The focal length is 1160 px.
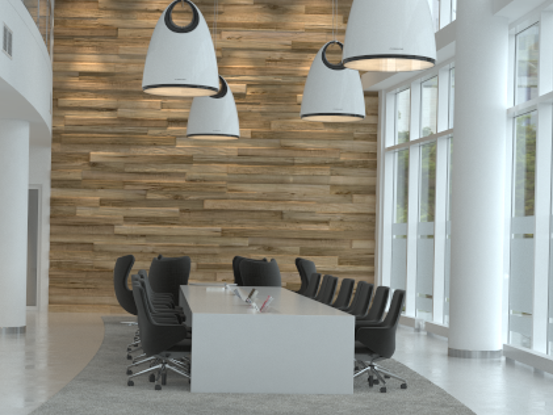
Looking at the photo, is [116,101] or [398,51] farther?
[116,101]

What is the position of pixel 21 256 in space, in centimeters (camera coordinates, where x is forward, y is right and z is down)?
(1671, -369, 71)

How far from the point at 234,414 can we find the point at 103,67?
13.6 metres

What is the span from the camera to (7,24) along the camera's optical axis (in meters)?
12.7

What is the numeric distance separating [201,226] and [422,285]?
4.48 m

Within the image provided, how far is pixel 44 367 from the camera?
12.5 m

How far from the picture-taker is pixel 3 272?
16531 millimetres

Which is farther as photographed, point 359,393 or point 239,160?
point 239,160

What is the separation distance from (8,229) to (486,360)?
696 centimetres

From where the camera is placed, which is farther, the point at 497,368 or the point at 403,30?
the point at 497,368

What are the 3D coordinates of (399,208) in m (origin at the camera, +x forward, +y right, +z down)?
(21.40, 2.24, 0.02)

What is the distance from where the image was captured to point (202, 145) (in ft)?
72.1

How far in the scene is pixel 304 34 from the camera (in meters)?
22.1

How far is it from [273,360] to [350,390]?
761mm

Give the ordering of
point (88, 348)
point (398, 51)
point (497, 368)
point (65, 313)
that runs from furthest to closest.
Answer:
point (65, 313) → point (88, 348) → point (497, 368) → point (398, 51)

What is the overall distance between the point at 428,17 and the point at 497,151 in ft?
14.0

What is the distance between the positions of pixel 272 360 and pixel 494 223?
5061mm

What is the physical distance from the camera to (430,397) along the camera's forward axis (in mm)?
10713

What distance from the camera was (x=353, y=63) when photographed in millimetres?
10990

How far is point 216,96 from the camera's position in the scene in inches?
741

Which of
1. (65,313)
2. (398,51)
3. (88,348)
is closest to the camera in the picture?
(398,51)

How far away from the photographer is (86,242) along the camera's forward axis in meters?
21.8

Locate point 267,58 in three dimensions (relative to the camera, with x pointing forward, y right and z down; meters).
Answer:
(22.09, -0.18, -2.80)
